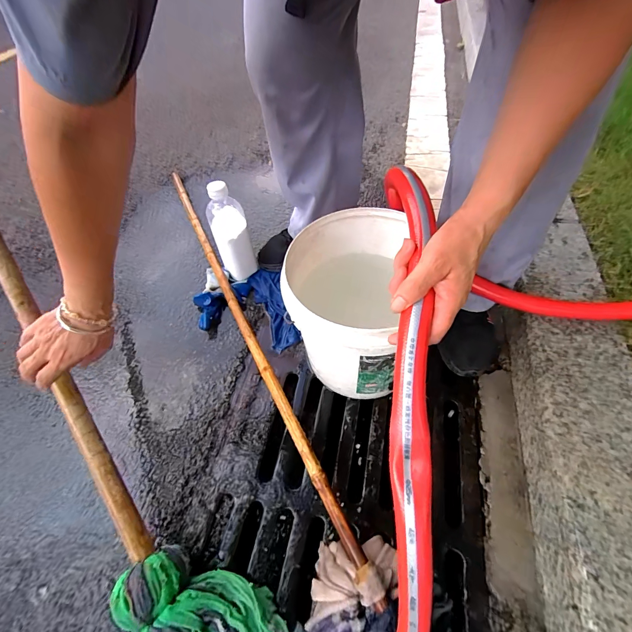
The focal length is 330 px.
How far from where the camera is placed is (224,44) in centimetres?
133.2

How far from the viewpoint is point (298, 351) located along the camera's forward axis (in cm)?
70.1

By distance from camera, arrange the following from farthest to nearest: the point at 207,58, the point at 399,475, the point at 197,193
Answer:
the point at 207,58, the point at 197,193, the point at 399,475

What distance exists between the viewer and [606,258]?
0.641 m

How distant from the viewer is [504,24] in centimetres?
36.4

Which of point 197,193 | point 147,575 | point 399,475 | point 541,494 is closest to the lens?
point 399,475

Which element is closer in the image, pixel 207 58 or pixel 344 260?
pixel 344 260

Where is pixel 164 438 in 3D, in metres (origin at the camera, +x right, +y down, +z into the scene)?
(-0.279, 0.225, 0.601)

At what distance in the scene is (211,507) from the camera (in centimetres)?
54.2

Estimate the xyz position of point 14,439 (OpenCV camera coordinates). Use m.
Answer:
(-0.565, 0.231, 0.609)

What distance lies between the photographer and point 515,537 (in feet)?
1.597

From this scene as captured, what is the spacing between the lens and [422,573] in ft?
0.935

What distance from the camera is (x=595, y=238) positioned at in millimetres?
677

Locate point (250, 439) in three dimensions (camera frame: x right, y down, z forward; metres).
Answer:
(-0.122, 0.228, 0.602)

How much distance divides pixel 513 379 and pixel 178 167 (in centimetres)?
120.2

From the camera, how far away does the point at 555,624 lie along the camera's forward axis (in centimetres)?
41.3

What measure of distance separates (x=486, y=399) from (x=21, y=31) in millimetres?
739

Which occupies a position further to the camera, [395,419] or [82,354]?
[82,354]

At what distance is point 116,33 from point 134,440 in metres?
0.598

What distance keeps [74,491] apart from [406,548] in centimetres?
57.1

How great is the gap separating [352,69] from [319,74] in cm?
8.0

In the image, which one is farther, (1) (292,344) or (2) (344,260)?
(1) (292,344)

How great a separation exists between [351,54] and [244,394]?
626mm
